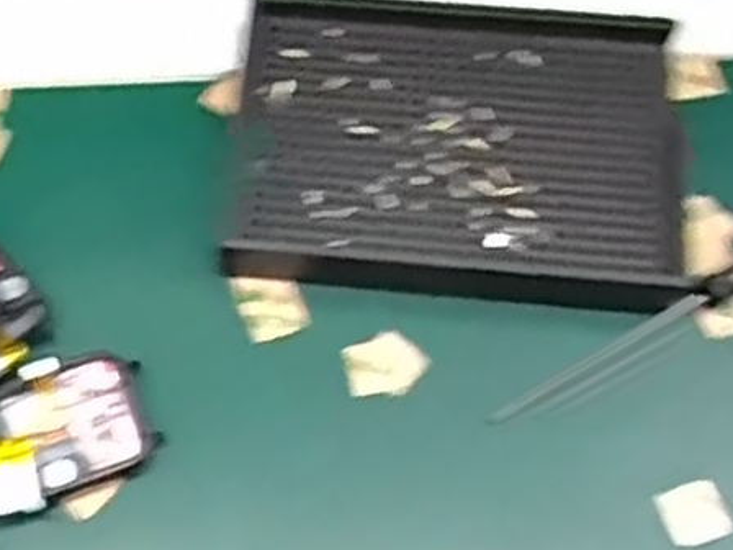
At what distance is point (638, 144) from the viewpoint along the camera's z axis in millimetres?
382

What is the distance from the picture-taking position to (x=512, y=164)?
37.6 cm

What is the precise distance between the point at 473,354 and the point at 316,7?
12.1 cm

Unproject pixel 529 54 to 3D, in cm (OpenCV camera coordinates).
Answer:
(5.2, -7.0, 39.1)

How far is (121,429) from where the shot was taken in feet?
1.129

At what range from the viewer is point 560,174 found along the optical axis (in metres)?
0.378

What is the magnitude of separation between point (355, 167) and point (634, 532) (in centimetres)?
13.3

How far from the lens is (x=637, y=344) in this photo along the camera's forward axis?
370 millimetres

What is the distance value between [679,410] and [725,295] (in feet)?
0.125

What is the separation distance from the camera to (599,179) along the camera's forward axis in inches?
14.86

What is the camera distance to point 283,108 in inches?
14.87

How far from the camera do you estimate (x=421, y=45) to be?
0.390m

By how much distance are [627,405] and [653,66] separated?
4.25 inches

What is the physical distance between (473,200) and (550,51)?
0.060m

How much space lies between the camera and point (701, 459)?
0.362 metres

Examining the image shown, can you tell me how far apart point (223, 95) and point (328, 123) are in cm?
3.7

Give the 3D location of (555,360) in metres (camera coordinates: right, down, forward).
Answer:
(0.056, 0.025, 0.372)

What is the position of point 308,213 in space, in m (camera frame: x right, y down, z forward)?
(-0.018, -0.019, 0.365)
